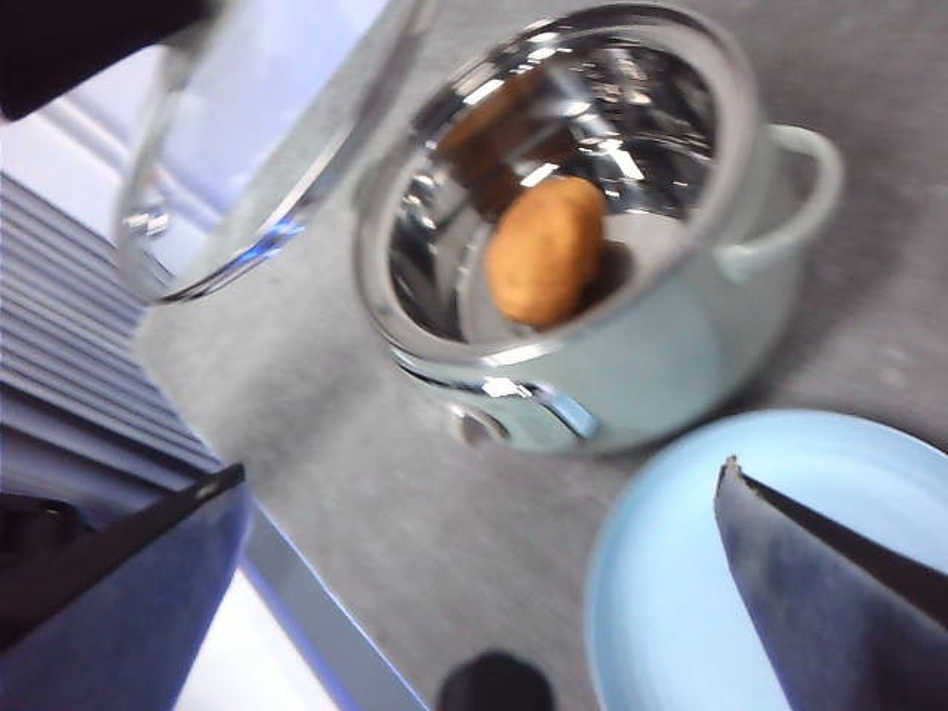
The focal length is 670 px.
<question>Does reaching the potato near (547,249) mean moving the hand left or right?</question>
<answer>Right.</answer>
<question>What is the forward (approach-axis) distance from the jaw tips to the potato near (547,249)?</question>
<answer>25.7 centimeters.</answer>
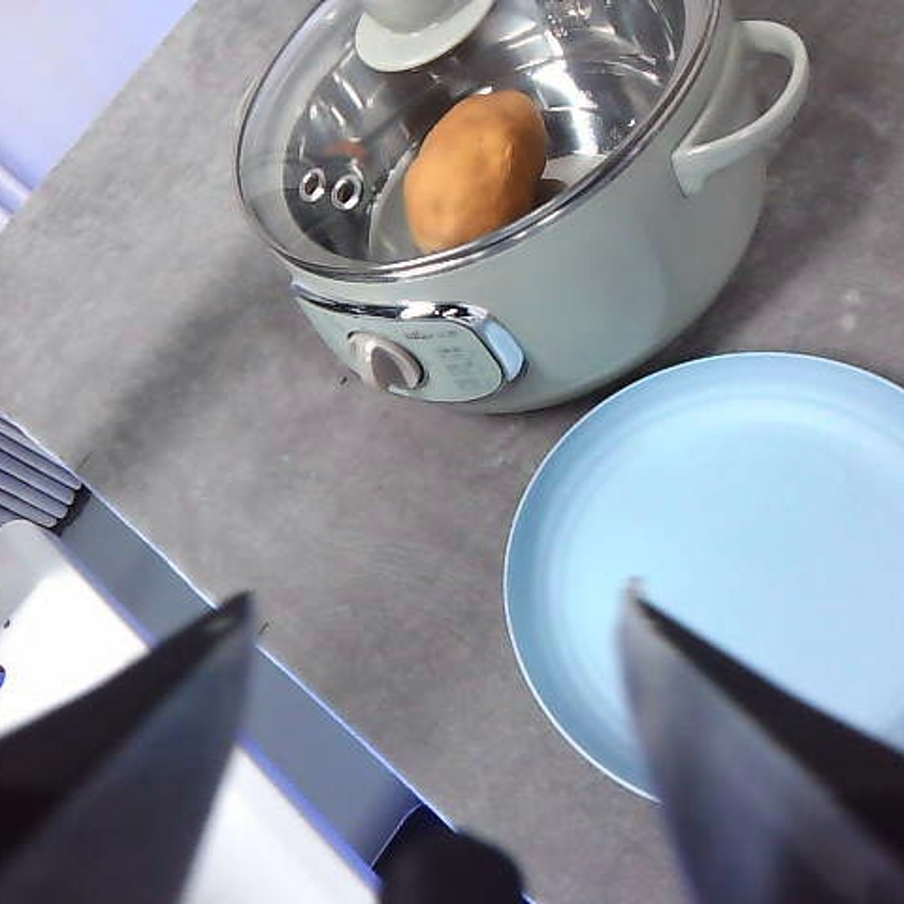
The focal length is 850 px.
<question>Does reaching the plate near (765,565) mean moving the hand left or right?</question>
<answer>Right.</answer>
<question>What is the forward (approach-axis) distance from the jaw tips to the plate near (765,565)?</question>
<answer>20.7 centimeters.</answer>
